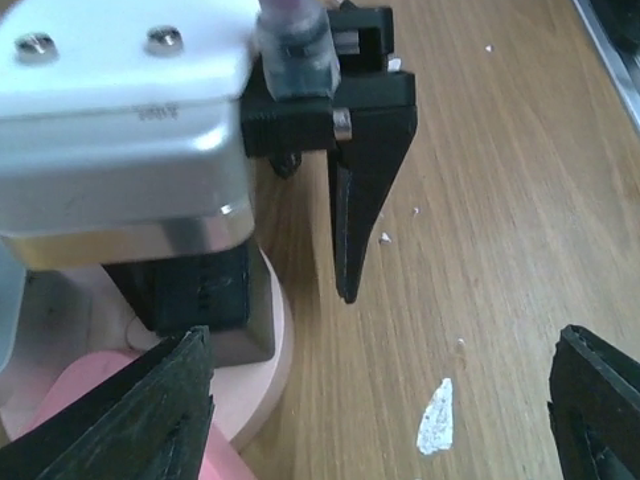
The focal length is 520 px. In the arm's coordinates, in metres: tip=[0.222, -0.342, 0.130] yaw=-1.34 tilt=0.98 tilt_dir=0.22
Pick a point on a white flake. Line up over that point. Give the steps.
White flake: pixel (437, 421)
Going straight down, the gripper lands at: (375, 422)
Error right in the picture ≈ 0.024 m
Error up in the picture ≈ 0.001 m
Picture right, in the arm's axes = (cos(yaw), sin(yaw)) = (cos(-1.34), sin(-1.34)) = (0.229, -0.973)
Picture up, in the arm's axes = (-sin(yaw), cos(yaw)) = (0.973, 0.229)
Move = error right · picture right + error up · picture up = 0.024 · (0.229, -0.973) + 0.001 · (0.973, 0.229) = (0.006, -0.023) m
Goal = tip + move = (0.222, -0.342) + (0.006, -0.023) = (0.228, -0.365) m
Length of the move = √(0.006² + (-0.023)²) = 0.024 m
Already lined up (within 0.02 m)? 0.024 ≥ 0.02, so no
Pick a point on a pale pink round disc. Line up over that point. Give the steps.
Pale pink round disc: pixel (270, 372)
Going straight down, the gripper lands at: (375, 422)
Error right in the picture ≈ -0.038 m
Error up in the picture ≈ 0.014 m
Picture right, in the arm's axes = (cos(yaw), sin(yaw)) = (cos(-1.34), sin(-1.34)) = (0.229, -0.973)
Picture up, in the arm's axes = (-sin(yaw), cos(yaw)) = (0.973, 0.229)
Move = error right · picture right + error up · picture up = -0.038 · (0.229, -0.973) + 0.014 · (0.973, 0.229) = (0.005, 0.040) m
Goal = tip + move = (0.222, -0.342) + (0.005, 0.040) = (0.227, -0.302) m
Length of the move = √(0.005² + 0.040²) = 0.040 m
Already lined up (within 0.02 m)? 0.040 ≥ 0.02, so no
